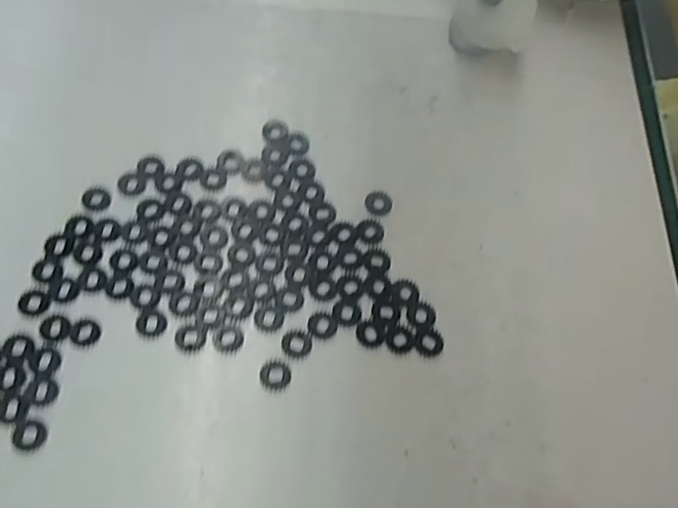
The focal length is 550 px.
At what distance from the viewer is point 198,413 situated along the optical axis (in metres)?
0.18

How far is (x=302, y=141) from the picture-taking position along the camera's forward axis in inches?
9.01

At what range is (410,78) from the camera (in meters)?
0.25

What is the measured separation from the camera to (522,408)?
0.631ft

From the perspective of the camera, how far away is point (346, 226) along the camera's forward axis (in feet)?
0.71

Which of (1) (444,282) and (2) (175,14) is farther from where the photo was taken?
(2) (175,14)

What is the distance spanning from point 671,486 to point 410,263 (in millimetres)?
114

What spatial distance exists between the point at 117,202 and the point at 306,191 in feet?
0.24

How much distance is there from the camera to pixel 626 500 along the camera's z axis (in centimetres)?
18.2

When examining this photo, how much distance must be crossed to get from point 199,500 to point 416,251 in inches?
4.54

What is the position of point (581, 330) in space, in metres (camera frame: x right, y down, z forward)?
(0.087, 0.028, 0.202)

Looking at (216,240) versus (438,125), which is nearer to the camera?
(216,240)

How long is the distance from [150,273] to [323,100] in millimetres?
104

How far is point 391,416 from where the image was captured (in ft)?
0.62

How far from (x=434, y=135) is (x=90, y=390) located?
16.5 cm

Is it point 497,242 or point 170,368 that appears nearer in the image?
point 170,368

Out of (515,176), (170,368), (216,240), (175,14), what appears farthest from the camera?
(175,14)

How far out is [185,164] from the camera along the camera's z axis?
219 millimetres

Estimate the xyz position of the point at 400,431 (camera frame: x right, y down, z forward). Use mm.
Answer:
(21, 60, 187)

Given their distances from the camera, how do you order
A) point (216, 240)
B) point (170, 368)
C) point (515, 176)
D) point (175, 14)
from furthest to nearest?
point (175, 14)
point (515, 176)
point (216, 240)
point (170, 368)

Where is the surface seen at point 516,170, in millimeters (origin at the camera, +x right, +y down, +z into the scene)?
(72, -34, 231)

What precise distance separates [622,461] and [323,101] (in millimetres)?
175

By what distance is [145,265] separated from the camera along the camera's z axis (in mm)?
201
